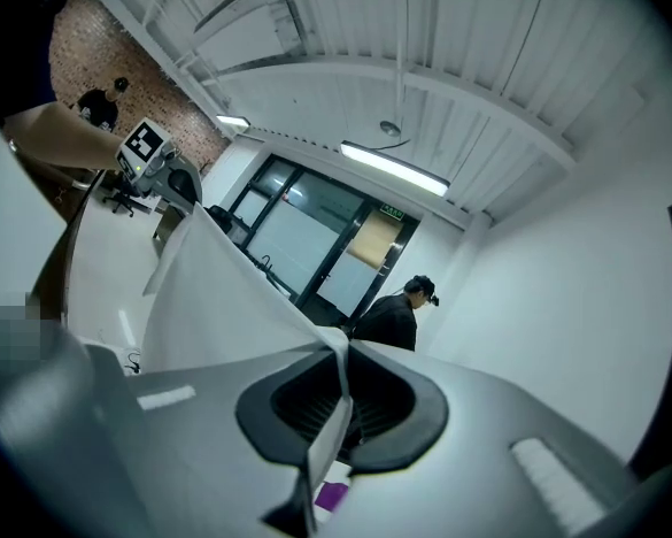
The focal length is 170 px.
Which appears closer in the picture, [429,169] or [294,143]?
[429,169]

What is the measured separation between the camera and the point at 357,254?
269.7 centimetres

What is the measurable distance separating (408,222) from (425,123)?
5.033 feet

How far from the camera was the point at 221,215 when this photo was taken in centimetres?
224.8

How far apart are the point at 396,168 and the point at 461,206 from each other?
1.220 m

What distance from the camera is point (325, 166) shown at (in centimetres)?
276.8

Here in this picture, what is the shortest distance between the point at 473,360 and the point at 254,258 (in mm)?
3430

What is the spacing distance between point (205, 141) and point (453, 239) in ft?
17.930

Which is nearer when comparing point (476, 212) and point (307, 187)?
point (476, 212)

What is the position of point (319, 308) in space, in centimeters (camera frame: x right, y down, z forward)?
(-26.0, 63.5, 275.2)

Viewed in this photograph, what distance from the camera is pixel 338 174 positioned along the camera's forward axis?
276.4 cm

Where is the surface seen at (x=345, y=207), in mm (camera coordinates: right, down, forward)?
(151, -1060, 2858)

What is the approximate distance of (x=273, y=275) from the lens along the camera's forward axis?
2987 millimetres

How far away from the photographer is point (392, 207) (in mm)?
2381

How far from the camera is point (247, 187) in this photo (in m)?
3.435

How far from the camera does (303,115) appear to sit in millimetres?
2008

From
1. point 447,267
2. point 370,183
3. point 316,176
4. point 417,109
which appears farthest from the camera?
point 316,176

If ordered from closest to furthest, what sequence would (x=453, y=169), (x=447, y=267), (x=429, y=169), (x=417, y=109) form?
(x=417, y=109) < (x=453, y=169) < (x=429, y=169) < (x=447, y=267)

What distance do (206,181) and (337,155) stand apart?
330.8 centimetres

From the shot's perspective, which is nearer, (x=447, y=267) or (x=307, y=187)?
(x=447, y=267)

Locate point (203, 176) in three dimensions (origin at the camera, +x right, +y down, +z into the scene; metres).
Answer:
(-3.356, -2.225, 3.430)

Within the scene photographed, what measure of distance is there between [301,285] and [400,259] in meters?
1.608

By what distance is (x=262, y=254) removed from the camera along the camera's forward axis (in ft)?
10.214
